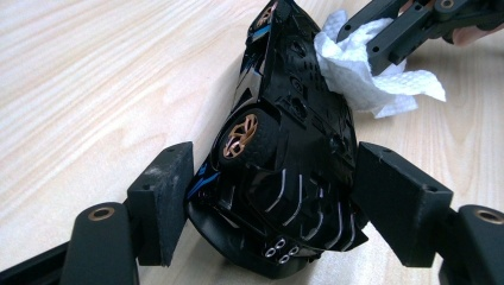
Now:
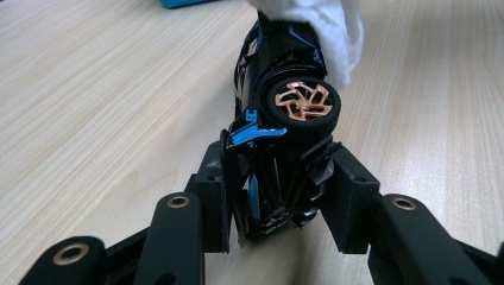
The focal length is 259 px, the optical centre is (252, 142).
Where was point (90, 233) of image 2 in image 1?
[71, 184]
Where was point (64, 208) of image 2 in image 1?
[39, 155]
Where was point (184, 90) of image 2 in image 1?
[175, 56]
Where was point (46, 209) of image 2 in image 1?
[17, 154]
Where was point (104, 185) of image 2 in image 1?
[85, 138]
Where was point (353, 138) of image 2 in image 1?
hidden
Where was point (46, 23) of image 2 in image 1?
out of view
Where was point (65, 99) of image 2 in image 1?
[36, 39]
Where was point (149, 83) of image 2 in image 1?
[136, 41]
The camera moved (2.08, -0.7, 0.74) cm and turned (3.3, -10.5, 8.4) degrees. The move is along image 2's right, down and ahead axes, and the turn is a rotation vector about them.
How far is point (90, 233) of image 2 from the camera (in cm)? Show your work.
Same point in image 1: (71, 184)
Lens distortion: small
With the camera's turn undone = (71, 184) rotated by (-3.3, 10.5, -8.4) degrees = (140, 215)
Parallax in x = 140 − 90 = 50 px
Pixels from centre = 140 − 252 = -112 px
Depth = (focal length × move right − pixels from centre × move ahead) / parallax = (259 × 2.08 − (-112) × 0.74) / 50 = (538.72 − (-82.88)) / 50 = 621.6 / 50 = 12.4 cm
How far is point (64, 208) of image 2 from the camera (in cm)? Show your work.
Same point in image 1: (39, 155)
Lens distortion: small
With the camera's turn undone = (39, 155) rotated by (-3.3, 10.5, -8.4) degrees = (112, 192)
Parallax in x = 112 − 64 = 48 px
Pixels from centre = 112 − 252 = -140 px
Depth = (focal length × move right − pixels from centre × move ahead) / parallax = (259 × 2.08 − (-140) × 0.74) / 48 = (538.72 − (-103.6)) / 48 = 642.32 / 48 = 13.4 cm
